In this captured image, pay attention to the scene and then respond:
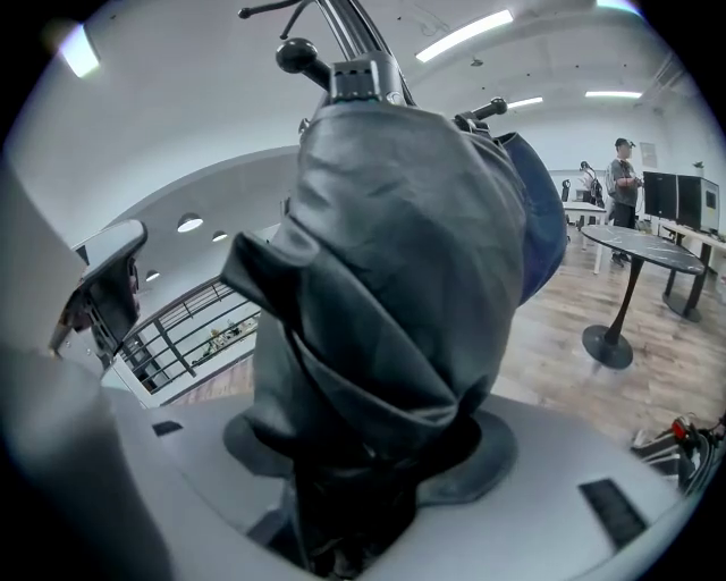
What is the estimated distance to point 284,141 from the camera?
1.570m

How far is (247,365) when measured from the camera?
1.553m
